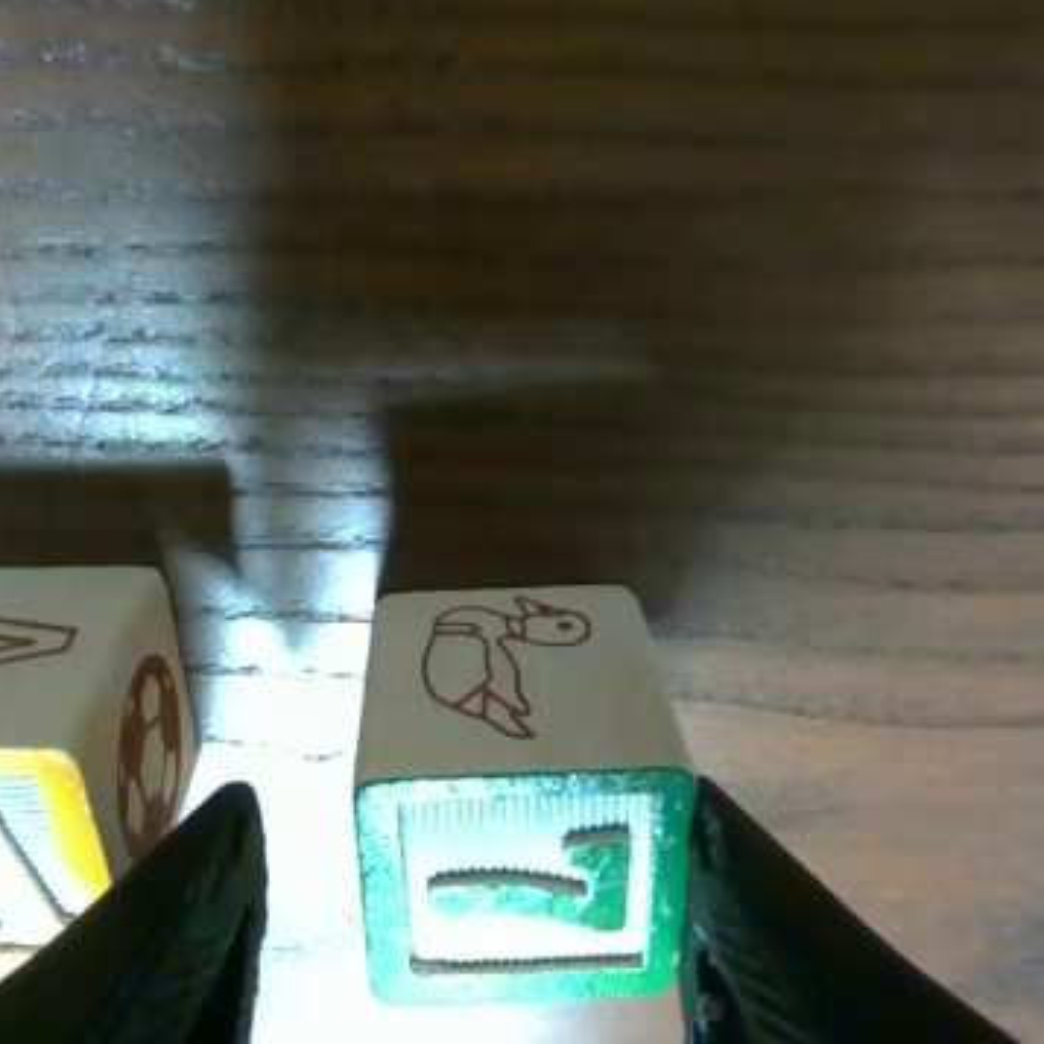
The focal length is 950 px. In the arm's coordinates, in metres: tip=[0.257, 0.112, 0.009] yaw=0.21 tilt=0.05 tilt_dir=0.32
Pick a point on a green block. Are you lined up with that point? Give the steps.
Green block: at (522, 796)
Going straight down, the gripper lands at: (448, 861)
Gap right in the picture ≈ 0.006 m
Gap up in the picture ≈ 0.015 m
Picture right, in the arm's axes = (cos(yaw), sin(yaw)) = (cos(0.21), sin(0.21)) = (0.978, 0.208)
Picture up, in the arm's axes = (-sin(yaw), cos(yaw)) = (-0.208, 0.978)
Move = gap right × picture right + gap up × picture up = 0.006 × (0.978, 0.208) + 0.015 × (-0.208, 0.978) = (0.003, 0.016) m
Goal = tip + move = (0.257, 0.112) + (0.003, 0.016) = (0.260, 0.128) m
Distance to move = √(0.003² + 0.016²) = 0.016 m
Lined up (within 0.02 m)? 0.016 < 0.02, so yes
